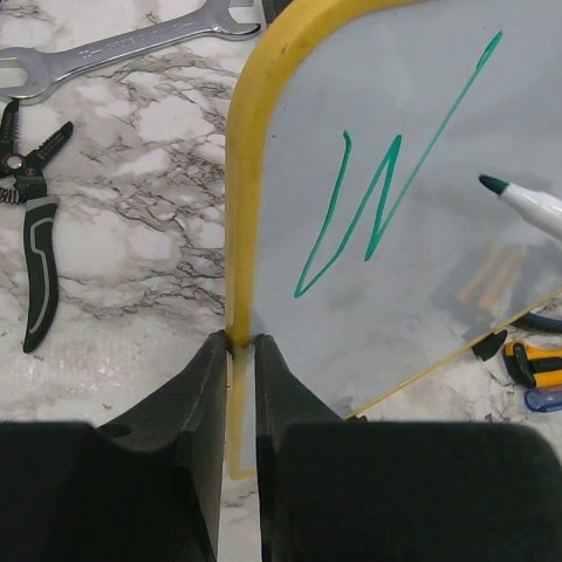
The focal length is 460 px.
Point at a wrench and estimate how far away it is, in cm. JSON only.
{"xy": [47, 69], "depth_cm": 33.5}
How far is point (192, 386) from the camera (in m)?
0.098
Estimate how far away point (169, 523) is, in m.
0.064
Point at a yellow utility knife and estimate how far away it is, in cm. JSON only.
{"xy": [534, 368], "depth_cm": 37.3}
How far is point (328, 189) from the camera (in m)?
0.110
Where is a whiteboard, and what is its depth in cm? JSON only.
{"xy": [542, 120], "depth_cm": 13.4}
